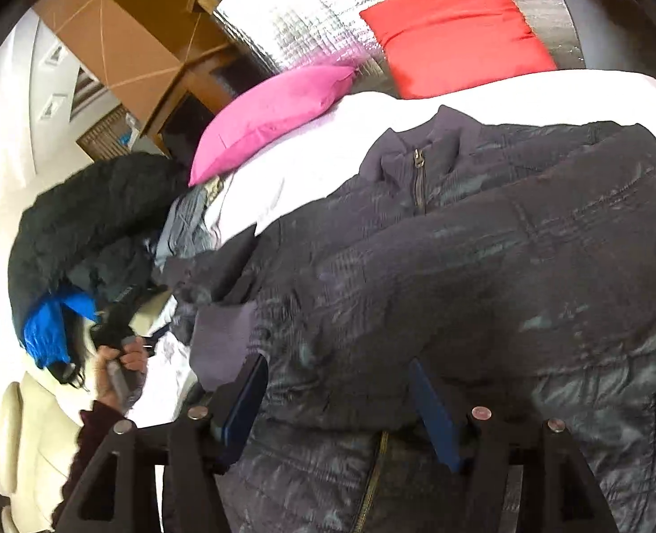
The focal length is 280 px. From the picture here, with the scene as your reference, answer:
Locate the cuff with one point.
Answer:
(223, 340)

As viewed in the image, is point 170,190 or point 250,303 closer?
point 250,303

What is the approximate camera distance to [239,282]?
31.4 centimetres

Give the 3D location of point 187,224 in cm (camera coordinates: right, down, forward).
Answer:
(-33.7, -10.5, 59.6)

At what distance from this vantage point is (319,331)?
0.201 meters

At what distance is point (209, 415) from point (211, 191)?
1.995ft

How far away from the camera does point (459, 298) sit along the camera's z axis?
0.479 ft

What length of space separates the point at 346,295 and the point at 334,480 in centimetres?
13.0

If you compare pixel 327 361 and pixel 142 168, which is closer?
pixel 327 361

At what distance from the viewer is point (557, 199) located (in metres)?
0.128

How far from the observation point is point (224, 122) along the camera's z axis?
1.612ft

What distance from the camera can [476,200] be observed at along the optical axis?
17.5 centimetres

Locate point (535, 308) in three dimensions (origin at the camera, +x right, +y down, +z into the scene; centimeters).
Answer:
(10.8, 2.0, 11.2)

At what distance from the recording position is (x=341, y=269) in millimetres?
223

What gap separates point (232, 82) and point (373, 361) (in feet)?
3.073

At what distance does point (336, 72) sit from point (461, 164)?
501mm

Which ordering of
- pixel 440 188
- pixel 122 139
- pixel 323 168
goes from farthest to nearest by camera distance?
pixel 122 139 → pixel 323 168 → pixel 440 188

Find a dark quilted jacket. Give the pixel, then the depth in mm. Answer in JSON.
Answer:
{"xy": [486, 260], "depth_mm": 148}

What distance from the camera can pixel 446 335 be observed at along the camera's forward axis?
13.9 cm
